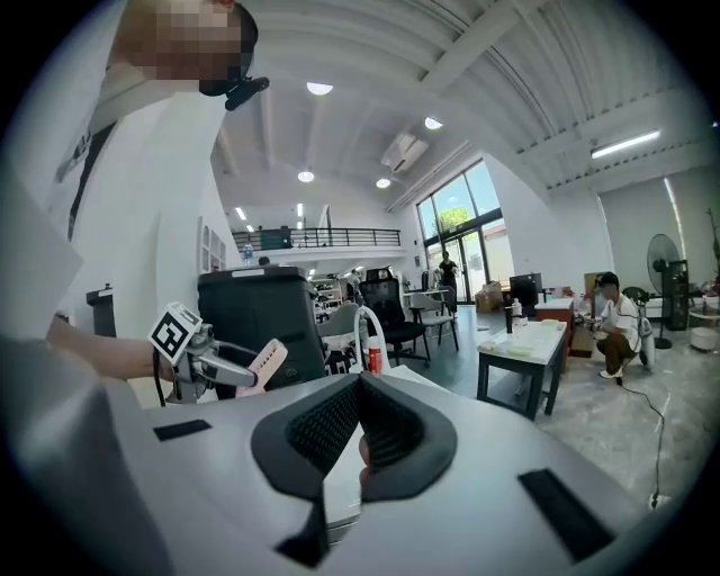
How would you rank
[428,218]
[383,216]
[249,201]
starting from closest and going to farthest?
[249,201] → [428,218] → [383,216]

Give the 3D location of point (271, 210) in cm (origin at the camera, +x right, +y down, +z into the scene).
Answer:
(-319.5, -288.1, 537.4)

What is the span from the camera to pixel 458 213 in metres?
4.796

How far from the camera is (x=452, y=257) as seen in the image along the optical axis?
5.329 meters

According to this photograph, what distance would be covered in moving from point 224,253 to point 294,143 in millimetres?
4314

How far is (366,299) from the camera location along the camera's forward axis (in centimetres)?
195.8

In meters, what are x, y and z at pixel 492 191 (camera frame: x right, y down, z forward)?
(3.633, -2.746, 3.609)

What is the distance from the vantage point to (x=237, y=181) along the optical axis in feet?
14.784

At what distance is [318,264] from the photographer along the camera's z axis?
6461 mm

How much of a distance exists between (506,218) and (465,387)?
4.323 meters

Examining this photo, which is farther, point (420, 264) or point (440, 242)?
point (420, 264)

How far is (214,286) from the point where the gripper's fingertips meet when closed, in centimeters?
74.6

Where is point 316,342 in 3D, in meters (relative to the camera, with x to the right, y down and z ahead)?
(-0.220, 0.258, 0.816)

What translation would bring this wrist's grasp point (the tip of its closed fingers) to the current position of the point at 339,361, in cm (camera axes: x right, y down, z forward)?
(-15.4, 47.9, 111.2)

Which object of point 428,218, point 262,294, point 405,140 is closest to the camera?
point 262,294

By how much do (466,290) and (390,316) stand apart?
14.225 ft

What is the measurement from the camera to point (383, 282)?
80.20 inches

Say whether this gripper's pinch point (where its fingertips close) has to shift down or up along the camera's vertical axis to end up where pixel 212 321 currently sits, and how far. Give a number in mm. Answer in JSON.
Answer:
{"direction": "down", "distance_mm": 72}

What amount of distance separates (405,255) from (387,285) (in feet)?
17.665

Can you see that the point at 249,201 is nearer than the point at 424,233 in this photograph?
Yes

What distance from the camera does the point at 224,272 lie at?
1.861 feet

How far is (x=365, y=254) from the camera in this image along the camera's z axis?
258.82 inches

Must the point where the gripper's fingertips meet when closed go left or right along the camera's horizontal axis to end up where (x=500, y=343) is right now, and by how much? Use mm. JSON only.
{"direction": "right", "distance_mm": 792}

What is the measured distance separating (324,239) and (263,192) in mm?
2775

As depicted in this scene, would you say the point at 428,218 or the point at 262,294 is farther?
the point at 428,218

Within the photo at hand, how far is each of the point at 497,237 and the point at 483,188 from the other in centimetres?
150.9

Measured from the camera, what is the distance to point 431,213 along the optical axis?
19.137 ft
